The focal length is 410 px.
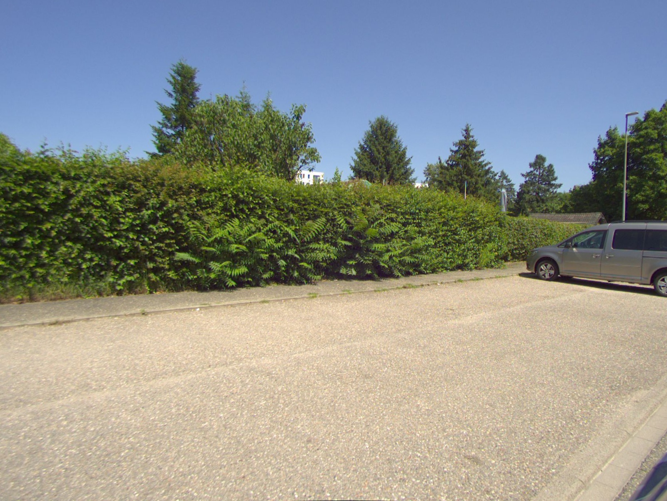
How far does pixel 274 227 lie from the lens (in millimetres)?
9015

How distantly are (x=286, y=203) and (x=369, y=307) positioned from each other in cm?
333

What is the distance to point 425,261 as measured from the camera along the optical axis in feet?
39.7

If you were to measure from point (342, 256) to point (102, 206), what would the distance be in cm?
536

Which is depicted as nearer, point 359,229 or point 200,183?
point 200,183

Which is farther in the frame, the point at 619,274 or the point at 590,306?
the point at 619,274

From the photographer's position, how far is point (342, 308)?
710 cm

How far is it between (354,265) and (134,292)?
198 inches

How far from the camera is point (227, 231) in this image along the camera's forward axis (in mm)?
8456

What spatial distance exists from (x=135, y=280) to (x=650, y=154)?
46.6m

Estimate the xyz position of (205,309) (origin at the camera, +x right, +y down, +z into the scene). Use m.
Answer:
(-2.01, 0.90, 6.60)

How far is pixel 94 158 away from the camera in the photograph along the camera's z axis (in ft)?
23.8

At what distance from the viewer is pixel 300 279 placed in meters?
9.39

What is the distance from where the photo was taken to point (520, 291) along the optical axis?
969 centimetres

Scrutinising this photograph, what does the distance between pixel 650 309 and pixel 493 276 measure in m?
4.47

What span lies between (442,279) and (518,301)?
255cm

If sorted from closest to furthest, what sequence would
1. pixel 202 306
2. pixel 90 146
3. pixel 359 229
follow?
pixel 202 306, pixel 90 146, pixel 359 229

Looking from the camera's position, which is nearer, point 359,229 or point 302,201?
point 302,201

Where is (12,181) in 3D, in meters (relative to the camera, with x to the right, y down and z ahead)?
(-4.83, -1.00, 6.39)

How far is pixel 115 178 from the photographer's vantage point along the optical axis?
7389 mm

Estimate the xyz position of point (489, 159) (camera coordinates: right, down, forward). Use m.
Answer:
(16.22, -9.07, 42.39)

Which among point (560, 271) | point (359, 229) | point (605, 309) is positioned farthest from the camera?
point (560, 271)

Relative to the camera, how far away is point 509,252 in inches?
661
